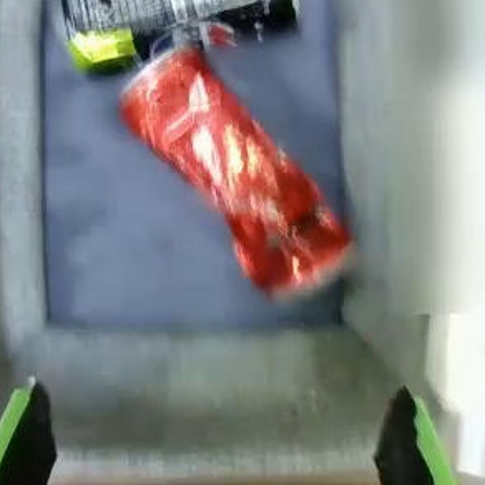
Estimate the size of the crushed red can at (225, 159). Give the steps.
True size ≈ 12.8 cm
Endpoints: (149, 63), (323, 283)
Apparent size = √((323 - 149)² + (283 - 63)²) = 280 px
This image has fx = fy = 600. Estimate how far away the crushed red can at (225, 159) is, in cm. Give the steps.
Depth = focal length · true size / apparent size = 600 · 12.8 / 280 = 27.4 cm
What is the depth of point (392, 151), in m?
0.277
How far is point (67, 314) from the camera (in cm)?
32.1
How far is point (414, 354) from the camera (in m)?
0.274
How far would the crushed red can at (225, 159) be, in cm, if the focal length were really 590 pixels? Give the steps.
Depth = focal length · true size / apparent size = 590 · 12.8 / 280 = 27.0 cm
